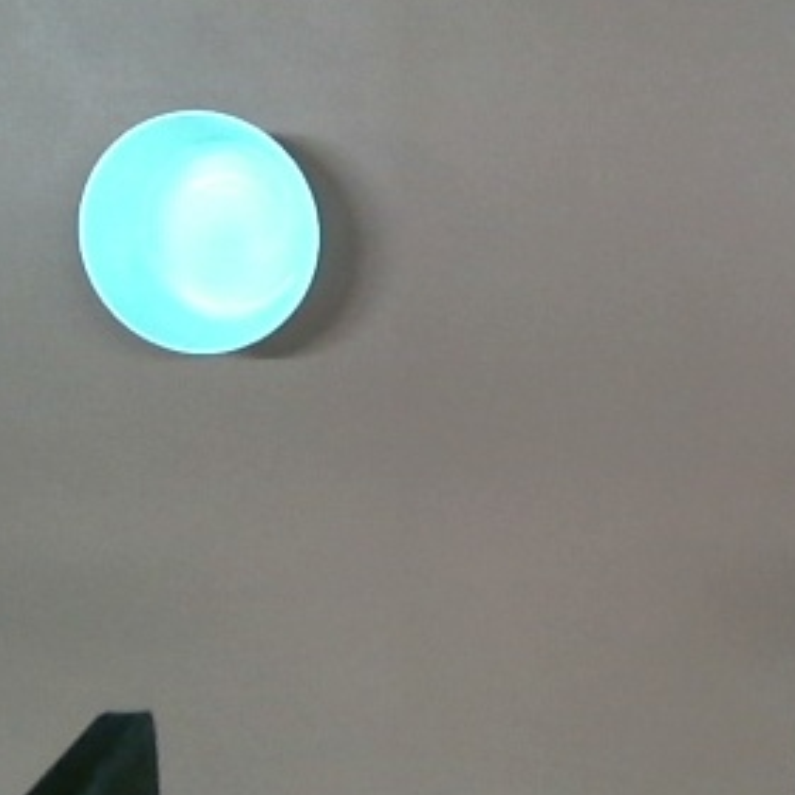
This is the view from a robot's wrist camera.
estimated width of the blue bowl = 4.6 inches
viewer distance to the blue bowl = 22.8 inches
